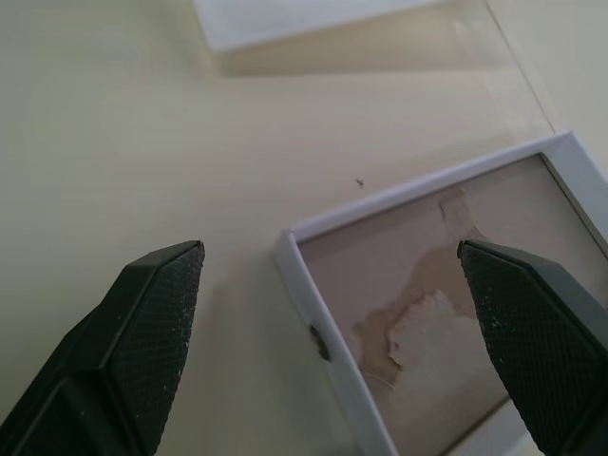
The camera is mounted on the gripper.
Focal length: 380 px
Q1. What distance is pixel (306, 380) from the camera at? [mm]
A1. ~123 millimeters

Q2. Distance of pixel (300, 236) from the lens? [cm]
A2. ~13.3 centimeters

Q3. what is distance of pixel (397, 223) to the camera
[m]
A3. ~0.161 meters

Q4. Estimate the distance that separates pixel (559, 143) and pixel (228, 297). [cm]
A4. ~20.4 centimeters

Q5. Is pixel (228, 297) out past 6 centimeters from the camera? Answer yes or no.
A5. yes

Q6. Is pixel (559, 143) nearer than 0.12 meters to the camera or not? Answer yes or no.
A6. no

